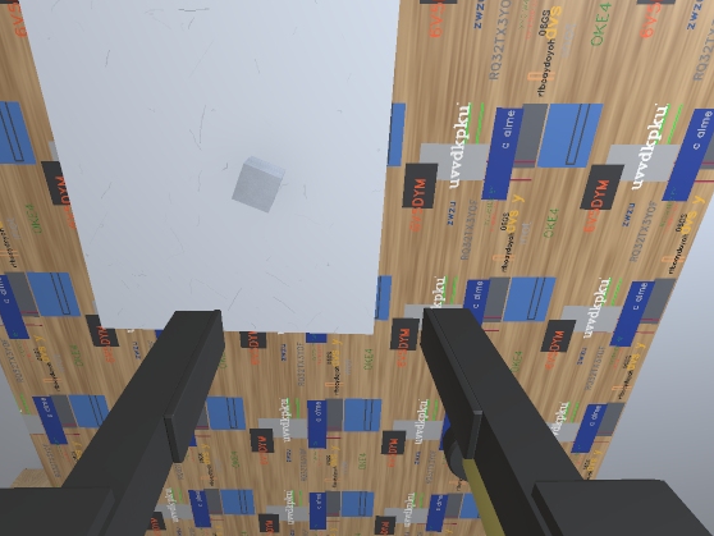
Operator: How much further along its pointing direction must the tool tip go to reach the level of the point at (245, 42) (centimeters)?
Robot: Looks like 21 cm.
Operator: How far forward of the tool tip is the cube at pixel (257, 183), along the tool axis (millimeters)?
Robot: Roughly 180 mm ahead of the tips.
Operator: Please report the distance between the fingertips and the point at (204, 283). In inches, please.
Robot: It measures 10 in.
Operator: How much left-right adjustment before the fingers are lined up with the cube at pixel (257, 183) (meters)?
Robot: Approximately 0.05 m to the left.
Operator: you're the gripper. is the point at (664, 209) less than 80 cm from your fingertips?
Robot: yes
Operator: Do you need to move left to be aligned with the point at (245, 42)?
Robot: yes
